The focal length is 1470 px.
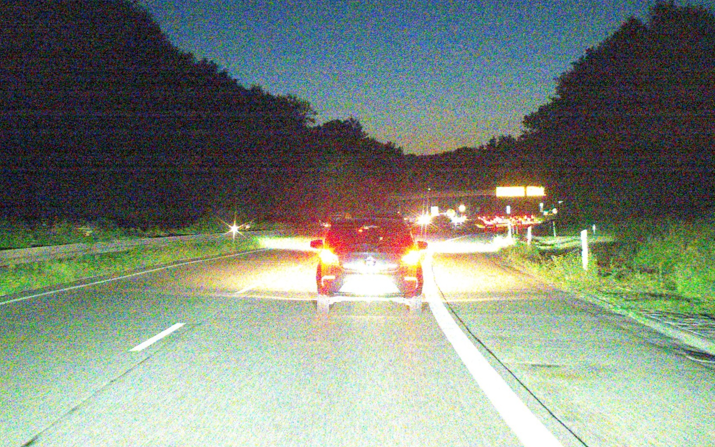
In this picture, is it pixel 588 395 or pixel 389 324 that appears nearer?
pixel 588 395

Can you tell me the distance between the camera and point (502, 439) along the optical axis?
10172mm

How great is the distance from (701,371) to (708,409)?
131 inches

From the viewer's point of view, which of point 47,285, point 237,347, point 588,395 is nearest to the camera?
point 588,395

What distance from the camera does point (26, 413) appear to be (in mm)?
11156

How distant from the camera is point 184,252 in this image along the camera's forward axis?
4567 centimetres

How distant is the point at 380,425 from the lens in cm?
1084

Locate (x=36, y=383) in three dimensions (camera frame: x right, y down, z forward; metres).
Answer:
(-2.85, 1.41, 13.09)

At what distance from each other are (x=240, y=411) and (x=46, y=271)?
69.0ft

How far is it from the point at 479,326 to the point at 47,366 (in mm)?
7855

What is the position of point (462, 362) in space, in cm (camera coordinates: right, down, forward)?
(111, 146, 1555)

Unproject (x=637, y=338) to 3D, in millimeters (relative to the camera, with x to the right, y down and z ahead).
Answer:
(3656, 1484, 19215)

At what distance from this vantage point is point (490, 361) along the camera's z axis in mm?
15621

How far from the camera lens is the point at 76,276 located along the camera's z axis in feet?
105

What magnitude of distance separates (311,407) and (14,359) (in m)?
4.68

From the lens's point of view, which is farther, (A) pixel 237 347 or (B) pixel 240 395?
(A) pixel 237 347

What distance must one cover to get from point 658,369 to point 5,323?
30.4 feet

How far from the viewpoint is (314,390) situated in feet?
42.2

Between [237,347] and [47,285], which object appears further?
[47,285]

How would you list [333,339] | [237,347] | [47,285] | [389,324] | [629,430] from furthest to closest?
[47,285], [389,324], [333,339], [237,347], [629,430]

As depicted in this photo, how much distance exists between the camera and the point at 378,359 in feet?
51.1

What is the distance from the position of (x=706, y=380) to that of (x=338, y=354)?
13.5ft

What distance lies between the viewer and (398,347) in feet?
56.4
